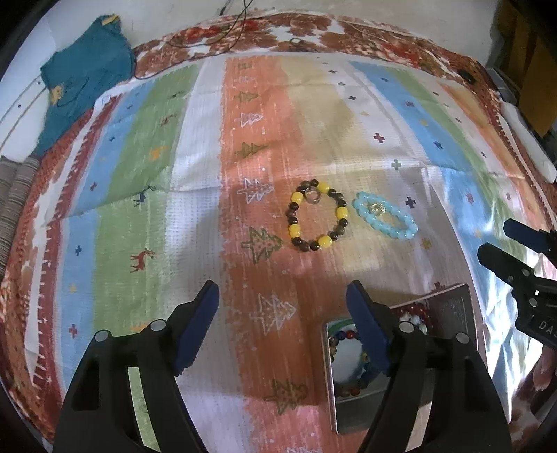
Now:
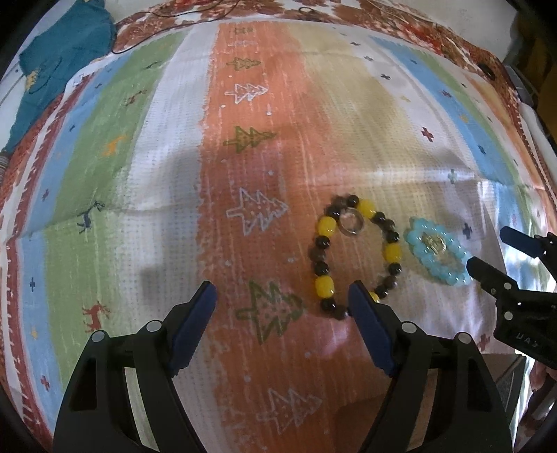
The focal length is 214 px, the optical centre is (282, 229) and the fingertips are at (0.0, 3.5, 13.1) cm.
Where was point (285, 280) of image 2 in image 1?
[270, 227]
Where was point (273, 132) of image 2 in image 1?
[265, 145]
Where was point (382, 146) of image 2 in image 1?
[337, 149]
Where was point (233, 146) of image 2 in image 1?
[241, 154]
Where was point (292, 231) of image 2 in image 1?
[276, 201]
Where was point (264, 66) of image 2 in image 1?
[260, 98]
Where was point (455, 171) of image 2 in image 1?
[399, 161]
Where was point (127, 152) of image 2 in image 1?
[169, 157]
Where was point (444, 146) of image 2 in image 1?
[393, 145]
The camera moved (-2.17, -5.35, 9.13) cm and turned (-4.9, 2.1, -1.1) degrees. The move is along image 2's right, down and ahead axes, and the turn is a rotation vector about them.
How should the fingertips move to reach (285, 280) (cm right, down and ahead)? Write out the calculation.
Same point in image 1: (270, 227)
Lens distortion: small
With the camera's turn undone = (270, 227) rotated by (4.9, -2.1, 1.1) degrees = (262, 208)
Parallax in y = 208 - 280 = -72 px
Pixels from centre = 208 - 229 = -21 px
Depth = (focal length × move down - pixels from centre × move ahead) / parallax = (214 × (-5.35) - (-21) × 9.13) / (-72) = (-1144.9 - (-191.73)) / (-72) = -953.17 / (-72) = 13.2 cm
Right of the camera = (x - centre x) × depth / focal length = (285 - 282) × 13.2 / 214 = 0.2 cm
Down from the camera = (y - centre y) × depth / focal length = (280 - 229) × 13.2 / 214 = 3.1 cm
From the fingertips = (right, down, depth) - fingertips = (0.2, 3.1, 13.2) - (0.0, 3.5, 13.1) = (0.2, -0.4, 0.1) cm
Is that point where the fingertips would close? yes
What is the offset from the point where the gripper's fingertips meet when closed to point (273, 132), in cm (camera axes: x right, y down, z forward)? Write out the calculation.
Same point in image 1: (265, 145)
Lens distortion: small
With the camera's turn undone = (265, 145) rotated by (4.9, -2.1, 1.1) degrees = (258, 122)
Parallax in x = 258 - 273 = -15 px
Pixels from centre = 258 - 282 = -24 px
Depth = (focal length × move right - pixels from centre × move ahead) / parallax = (214 × (-2.17) - (-24) × 9.13) / (-15) = (-464.38 - (-219.12)) / (-15) = -245.26 / (-15) = 16.4 cm
Right of the camera ≈ -0.7 cm
Down from the camera ≈ -8.0 cm
From the fingertips = (right, down, depth) - fingertips = (-0.7, -8.0, 16.4) - (0.0, 3.5, 13.1) = (-0.7, -11.5, 3.3) cm
Is that point where the fingertips would close? no
